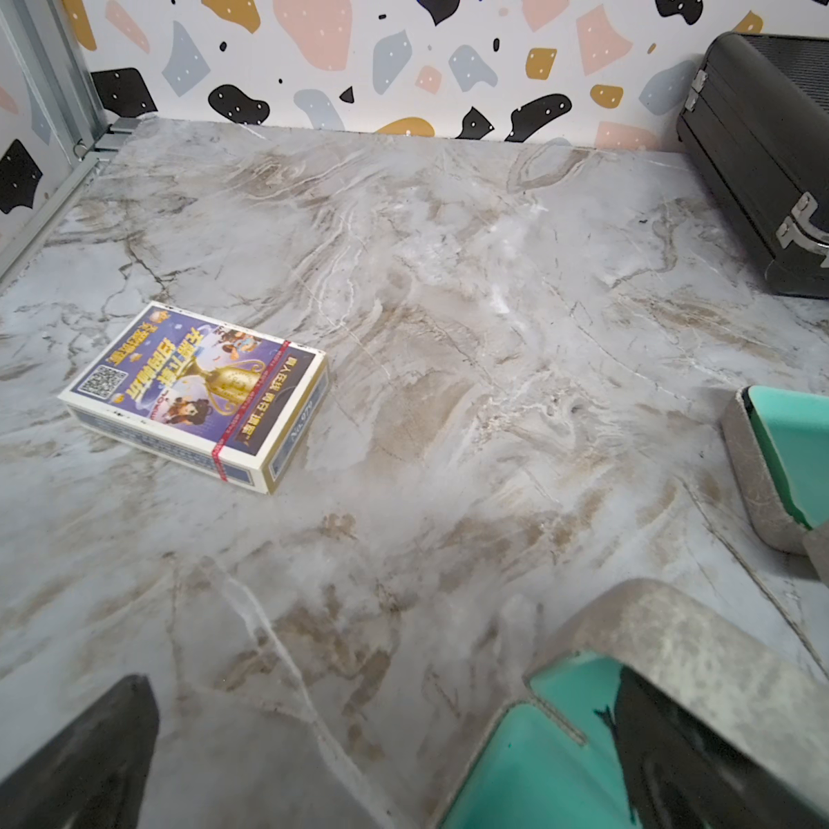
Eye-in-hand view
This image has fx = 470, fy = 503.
offset from gripper axis to the card box at pixel (194,394): left: 7.4 cm / up: 1.8 cm
the card box at pixel (194,394) depth value: 18.2 cm
